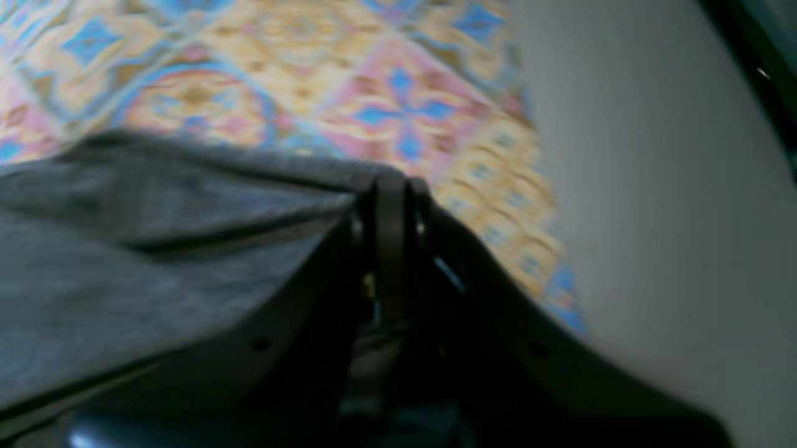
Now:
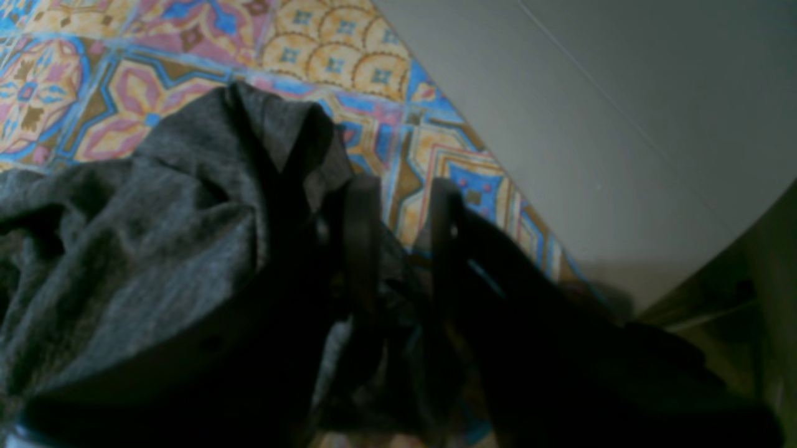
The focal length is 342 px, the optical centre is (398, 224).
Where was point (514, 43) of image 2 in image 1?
[664, 283]
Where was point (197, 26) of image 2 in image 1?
[380, 138]
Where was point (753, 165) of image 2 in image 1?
out of view
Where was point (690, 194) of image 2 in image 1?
out of view
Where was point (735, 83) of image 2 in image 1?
out of view
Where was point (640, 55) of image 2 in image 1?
[772, 343]
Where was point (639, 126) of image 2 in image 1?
[747, 420]
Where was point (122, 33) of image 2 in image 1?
[309, 116]
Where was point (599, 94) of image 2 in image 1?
[724, 371]
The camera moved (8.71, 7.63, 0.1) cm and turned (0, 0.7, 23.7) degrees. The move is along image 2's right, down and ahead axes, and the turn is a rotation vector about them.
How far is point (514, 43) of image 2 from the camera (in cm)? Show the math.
Same point in image 1: (664, 283)
Lens distortion: small
With the camera's turn undone = (664, 283) rotated by (0, -0.7, -23.7) degrees = (659, 172)
Disparity in x = 659 - 514 = 145 px
Pixels from centre = 659 - 398 = 261 px
Depth = (focal length · move right - pixels from centre · move ahead) / disparity = (342 · 8.71 - 261 · 0.1) / 145 = (2978.82 - 26.1) / 145 = 2952.72 / 145 = 20.4 cm
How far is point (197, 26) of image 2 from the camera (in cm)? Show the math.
Same point in image 1: (380, 138)
Lens distortion: small
With the camera's turn undone = (380, 138) rotated by (0, -0.7, -23.7) degrees = (343, 153)
Disparity in x = 343 - 197 = 146 px
Pixels from centre = 343 - 398 = -55 px
Depth = (focal length · move right - pixels from centre · move ahead) / disparity = (342 · 8.71 - (-55) · 0.1) / 146 = (2978.82 - (-5.5)) / 146 = 2984.32 / 146 = 20.4 cm
